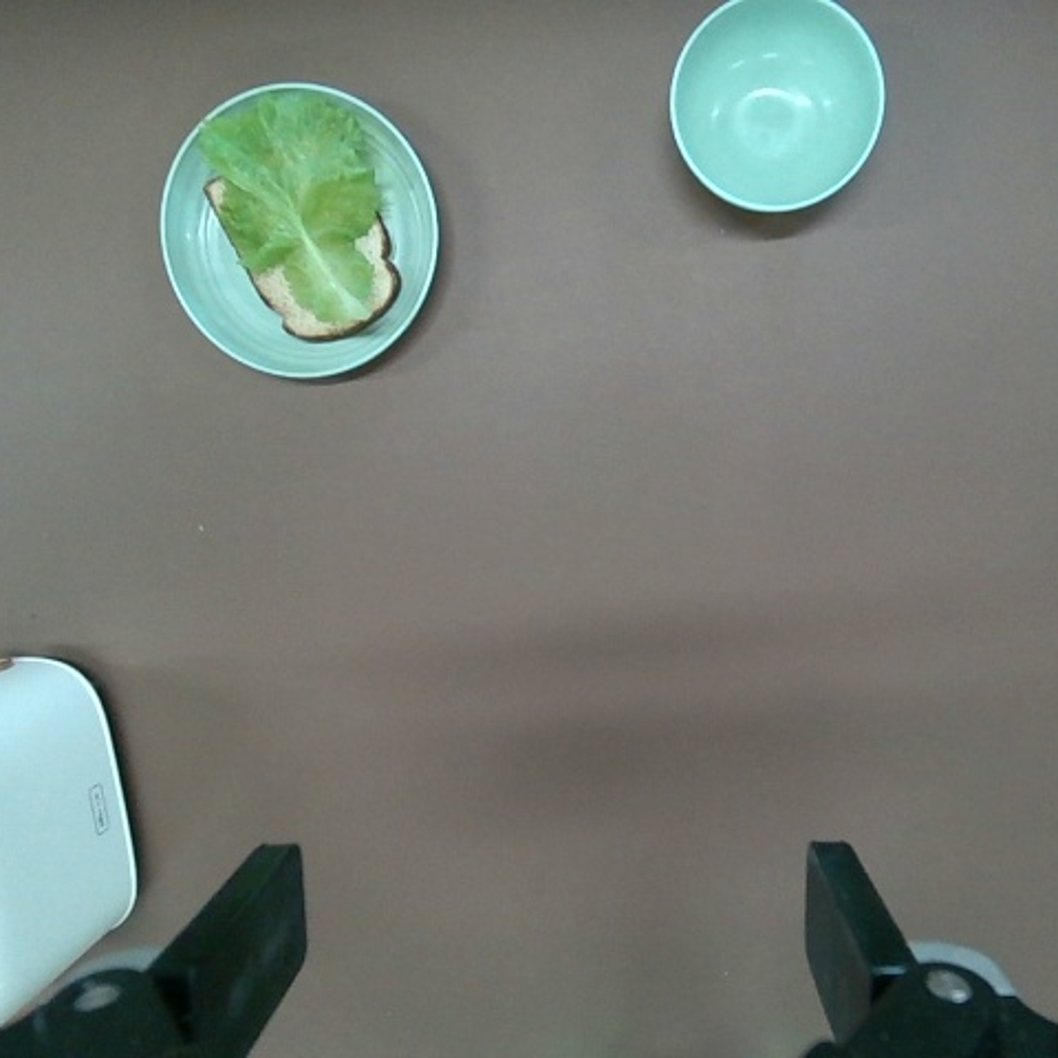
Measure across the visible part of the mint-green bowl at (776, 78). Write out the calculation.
Physical span ≈ 13.4 cm
Opposite edges: (671, 105), (882, 105)
Span in the image = 882 − 671 = 211 px
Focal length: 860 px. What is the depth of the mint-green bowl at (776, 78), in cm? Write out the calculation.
Depth = focal length × physical span / span in the image = 860 × 13.4 / 211 = 54.6 cm
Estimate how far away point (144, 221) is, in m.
0.623
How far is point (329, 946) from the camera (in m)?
0.698
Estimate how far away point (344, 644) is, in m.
0.660
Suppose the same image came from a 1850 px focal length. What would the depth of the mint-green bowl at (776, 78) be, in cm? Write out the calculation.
Depth = focal length × physical span / span in the image = 1850 × 13.4 / 211 = 117.5 cm
